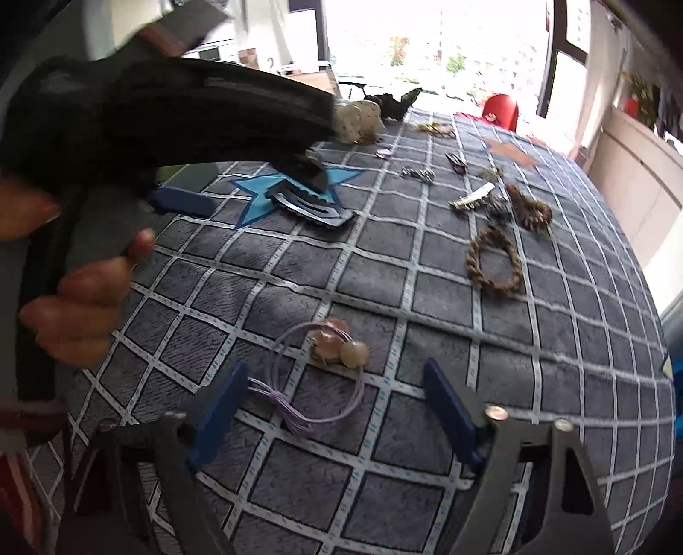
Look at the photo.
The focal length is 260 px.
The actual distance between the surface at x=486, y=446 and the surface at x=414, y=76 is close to 2.29 meters.
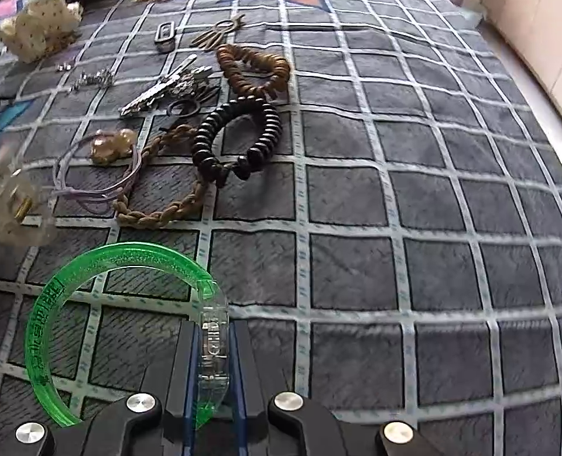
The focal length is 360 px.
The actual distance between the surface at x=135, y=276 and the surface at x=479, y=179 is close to 0.19 meters.
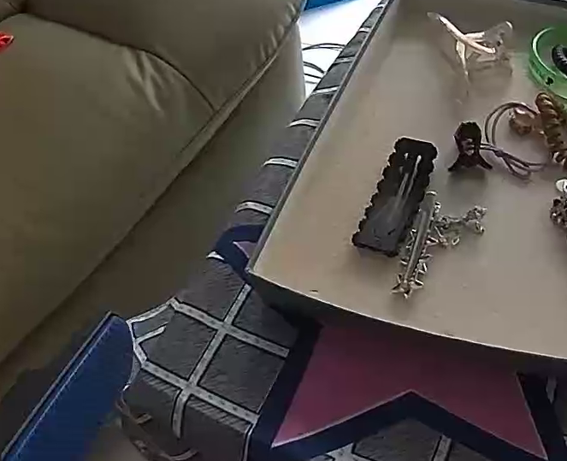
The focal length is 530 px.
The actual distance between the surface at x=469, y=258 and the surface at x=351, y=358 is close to 0.09 meters.
